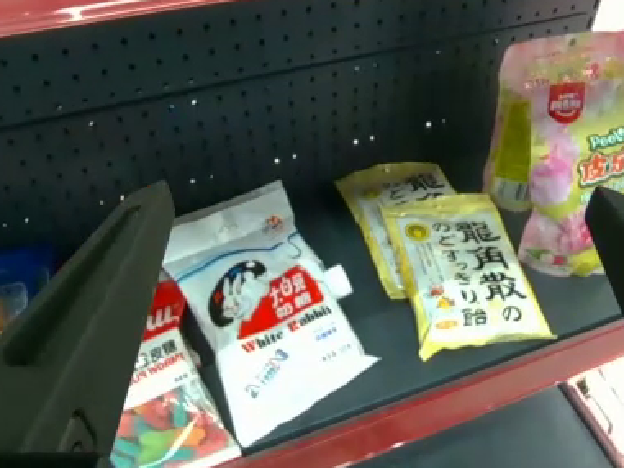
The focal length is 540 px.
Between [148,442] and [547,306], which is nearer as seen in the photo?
[148,442]

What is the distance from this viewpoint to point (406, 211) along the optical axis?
59.6cm

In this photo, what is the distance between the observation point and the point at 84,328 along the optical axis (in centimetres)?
8.8

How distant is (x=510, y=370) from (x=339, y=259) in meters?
0.205

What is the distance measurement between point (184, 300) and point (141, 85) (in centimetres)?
20.9

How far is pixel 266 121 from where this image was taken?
589 mm

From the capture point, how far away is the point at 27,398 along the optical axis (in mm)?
75

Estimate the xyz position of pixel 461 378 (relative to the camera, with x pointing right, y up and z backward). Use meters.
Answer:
(0.138, -0.133, -0.489)

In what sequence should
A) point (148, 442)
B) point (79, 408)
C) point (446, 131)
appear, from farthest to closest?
point (446, 131) → point (148, 442) → point (79, 408)

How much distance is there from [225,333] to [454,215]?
28.2cm

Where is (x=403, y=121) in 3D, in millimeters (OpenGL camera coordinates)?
(113, 137, -648)

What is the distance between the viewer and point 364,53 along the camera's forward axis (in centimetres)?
57.3

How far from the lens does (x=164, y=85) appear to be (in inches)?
20.84

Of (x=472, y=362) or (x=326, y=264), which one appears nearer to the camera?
(x=472, y=362)

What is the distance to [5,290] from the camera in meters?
0.539

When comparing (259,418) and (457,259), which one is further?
(457,259)

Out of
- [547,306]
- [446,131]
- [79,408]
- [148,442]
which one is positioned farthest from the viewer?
[446,131]

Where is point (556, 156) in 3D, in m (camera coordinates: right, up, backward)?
(0.225, 0.072, -0.479)

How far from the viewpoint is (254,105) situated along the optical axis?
22.53 inches

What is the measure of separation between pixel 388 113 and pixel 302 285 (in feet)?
0.814

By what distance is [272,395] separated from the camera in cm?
46.9

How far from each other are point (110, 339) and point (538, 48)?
0.521m

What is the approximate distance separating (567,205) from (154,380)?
1.340ft
